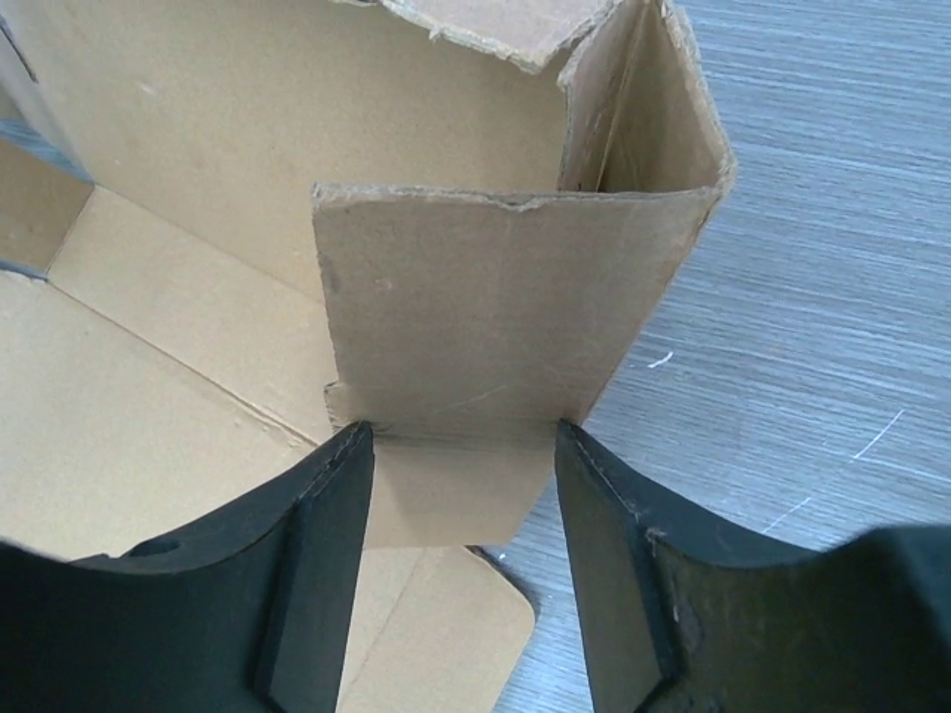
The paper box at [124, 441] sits 29.1cm from the camera.
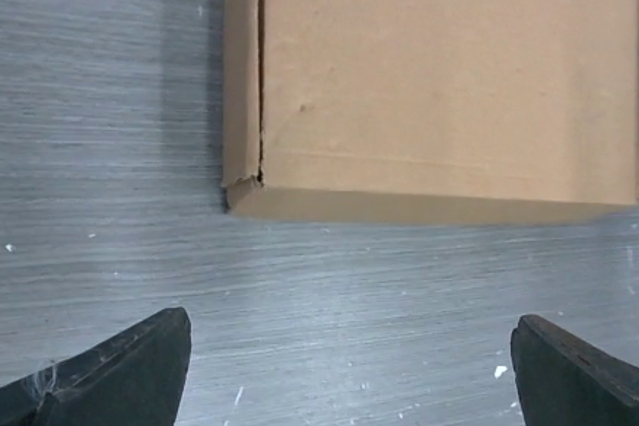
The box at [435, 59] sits 29.7cm from the camera.
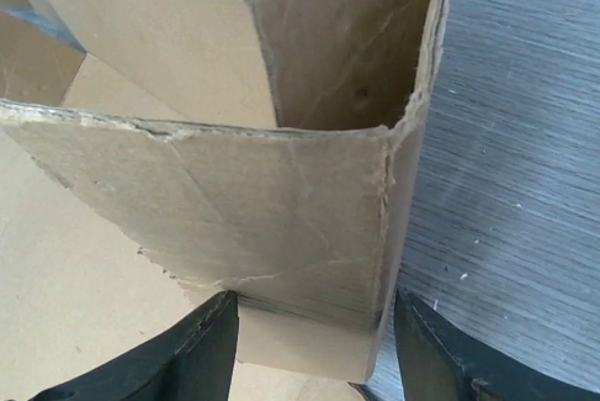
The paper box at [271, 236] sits 11.2cm from the camera.
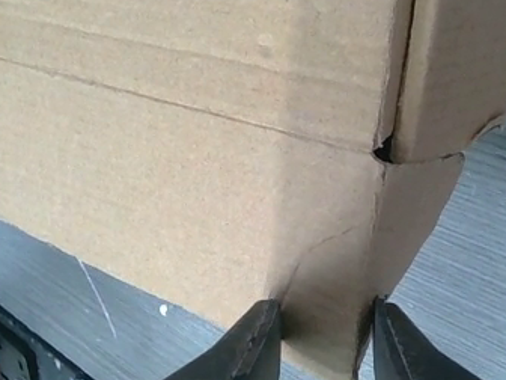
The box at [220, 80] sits 13.4cm from the camera.
